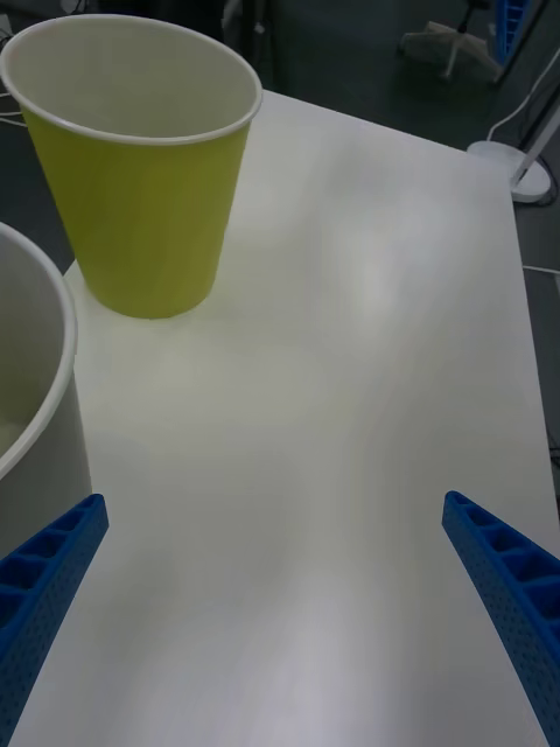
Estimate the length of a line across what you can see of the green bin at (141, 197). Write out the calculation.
Actual size ~ 19.6 cm
Opposite edges: (52, 192), (259, 107)
Apparent size = sqrt((259 - 52)**2 + (192 - 107)**2) = 224 px
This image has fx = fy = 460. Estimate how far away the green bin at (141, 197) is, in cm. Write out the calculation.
Depth = focal length * actual size / apparent size = 460 * 19.6 / 224 = 40.2 cm
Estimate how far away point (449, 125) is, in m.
2.59
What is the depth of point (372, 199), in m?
0.74
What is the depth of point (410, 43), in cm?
303.4
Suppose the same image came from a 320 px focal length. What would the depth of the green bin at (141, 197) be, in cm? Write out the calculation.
Depth = focal length * actual size / apparent size = 320 * 19.6 / 224 = 28.0 cm
